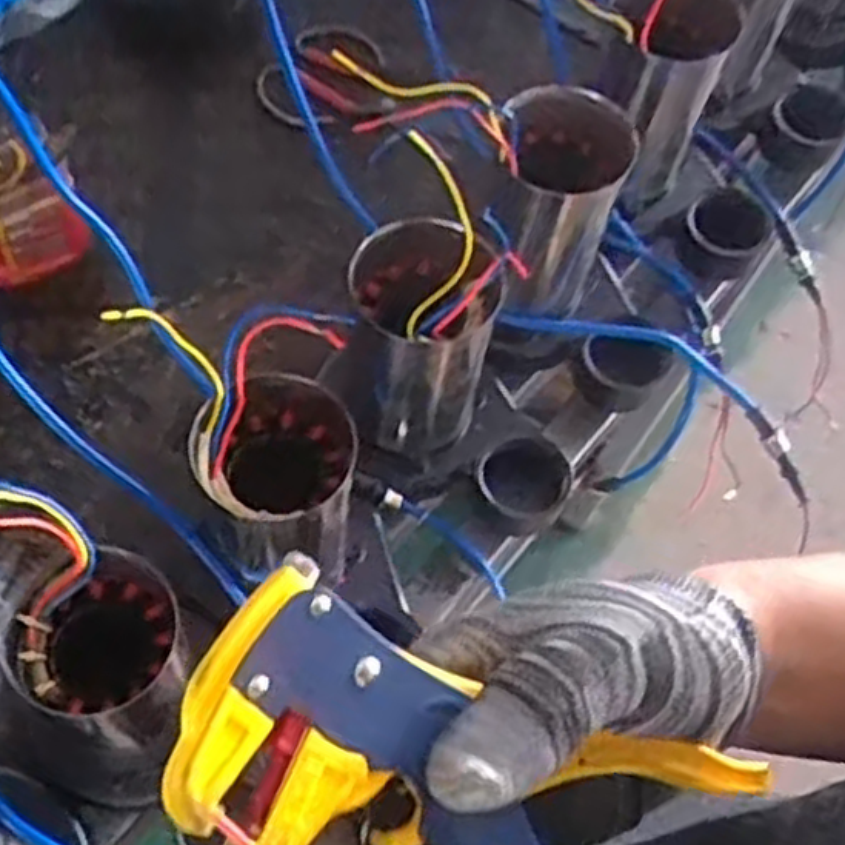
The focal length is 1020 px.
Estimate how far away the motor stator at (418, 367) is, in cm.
67.5
